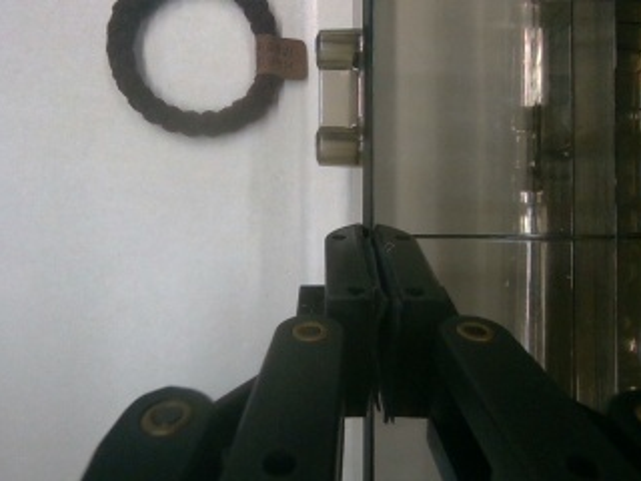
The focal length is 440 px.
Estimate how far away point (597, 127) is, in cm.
16.3
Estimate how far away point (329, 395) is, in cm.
5.7
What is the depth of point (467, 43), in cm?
16.3
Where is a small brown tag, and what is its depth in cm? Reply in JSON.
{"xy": [281, 53], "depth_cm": 15.1}
